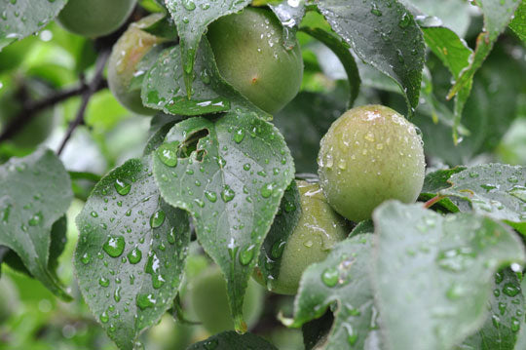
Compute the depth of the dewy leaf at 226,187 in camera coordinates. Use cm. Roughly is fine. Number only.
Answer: 29
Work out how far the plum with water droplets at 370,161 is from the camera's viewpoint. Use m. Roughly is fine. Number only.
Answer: 0.31
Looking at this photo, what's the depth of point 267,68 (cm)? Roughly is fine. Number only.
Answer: 33
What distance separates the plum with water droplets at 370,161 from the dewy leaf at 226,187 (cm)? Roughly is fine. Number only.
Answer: 5
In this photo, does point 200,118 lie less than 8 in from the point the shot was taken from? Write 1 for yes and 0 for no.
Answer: 0
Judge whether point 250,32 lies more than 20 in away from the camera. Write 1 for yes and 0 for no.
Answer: 0
